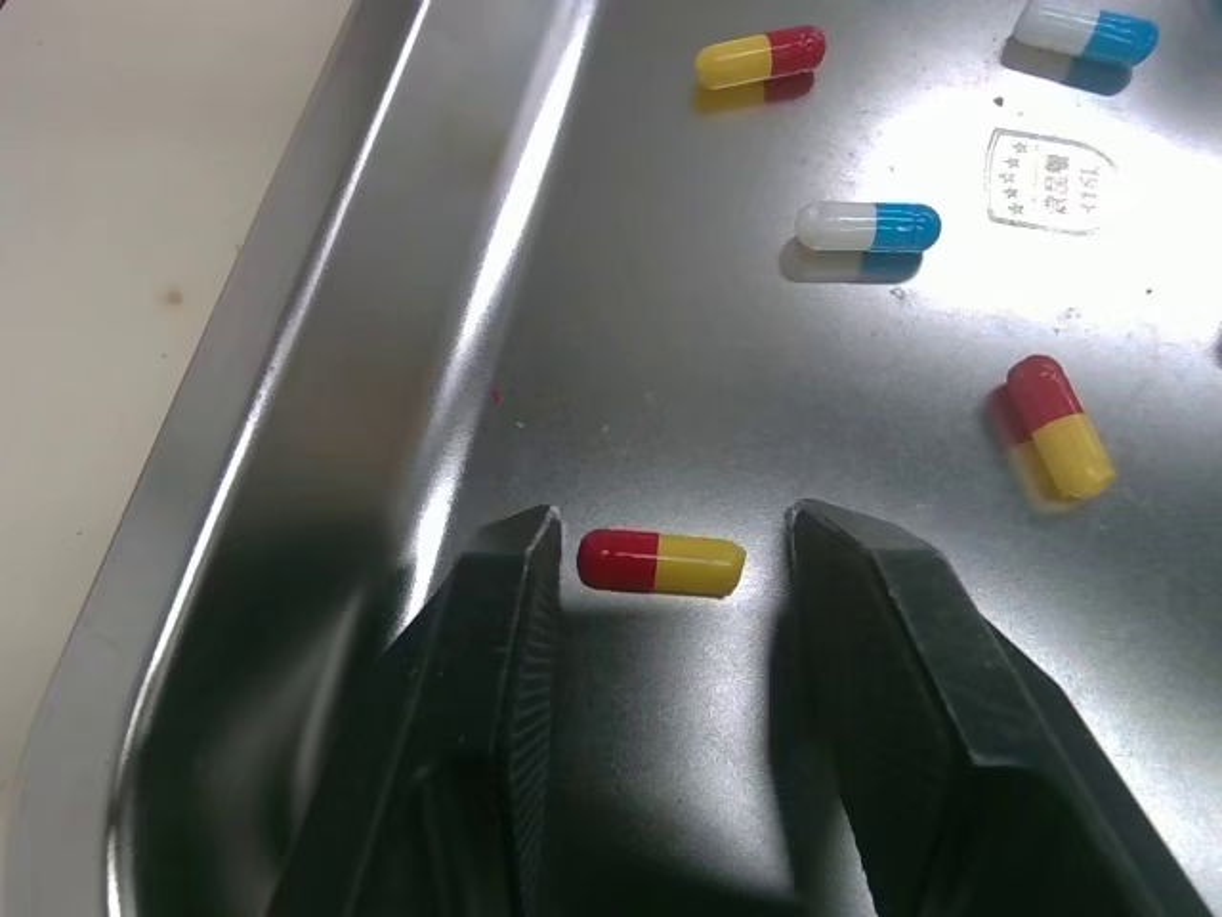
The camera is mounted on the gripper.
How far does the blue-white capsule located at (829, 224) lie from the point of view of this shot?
about 11.4cm
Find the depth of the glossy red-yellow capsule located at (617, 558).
about 9.8cm
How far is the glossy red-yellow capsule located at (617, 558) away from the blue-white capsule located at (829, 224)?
about 6.1cm
